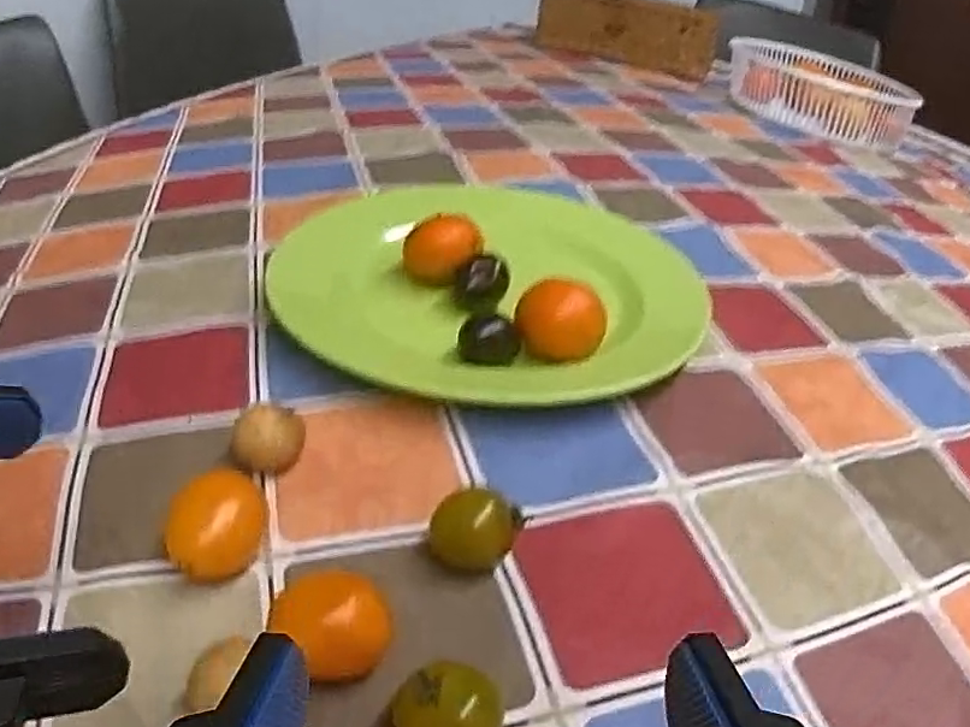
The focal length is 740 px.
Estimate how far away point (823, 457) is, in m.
0.302
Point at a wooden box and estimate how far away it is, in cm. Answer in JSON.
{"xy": [666, 36], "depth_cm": 89.5}
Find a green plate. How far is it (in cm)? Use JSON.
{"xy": [338, 287], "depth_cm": 35.8}
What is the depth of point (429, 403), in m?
0.306
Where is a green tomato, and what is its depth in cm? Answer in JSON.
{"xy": [445, 710], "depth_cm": 17.6}
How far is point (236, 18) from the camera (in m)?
1.094
